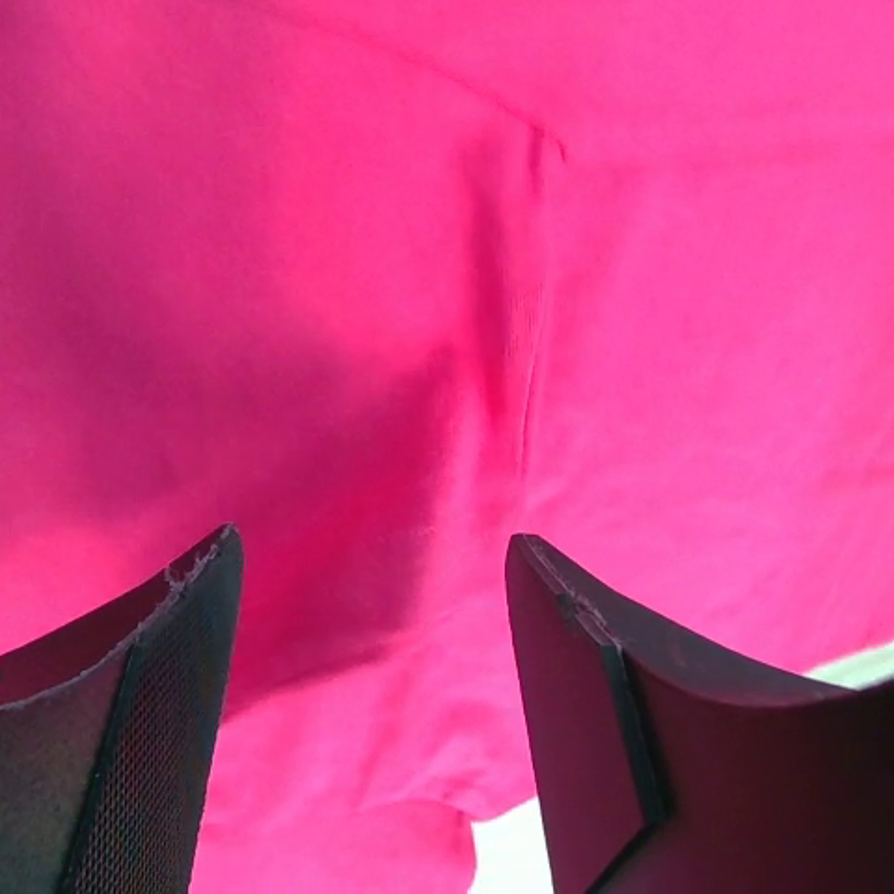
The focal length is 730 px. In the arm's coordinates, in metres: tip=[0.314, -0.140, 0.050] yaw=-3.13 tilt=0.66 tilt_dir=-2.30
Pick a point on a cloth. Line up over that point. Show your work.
Cloth: pixel (386, 287)
Going straight down, the gripper lands at: (312, 475)
Error right in the image: about 0.021 m
Error up in the image: about 0.044 m
Image right, in the arm's axes = (cos(yaw), sin(yaw)) = (cos(-3.13), sin(-3.13)) = (-1.000, -0.012)
Image up, in the arm's axes = (-sin(yaw), cos(yaw)) = (0.012, -1.000)
Move = error right * image right + error up * image up = 0.021 * (-1.000, -0.012) + 0.044 * (0.012, -1.000) = (-0.020, -0.044) m
Target = tip + move = (0.314, -0.140) + (-0.020, -0.044) = (0.294, -0.184) m
Distance to move = sqrt((-0.020)^2 + (-0.044)^2) = 0.048 m
Lined up already (within 0.02 m)? 0.048 >= 0.02, so no
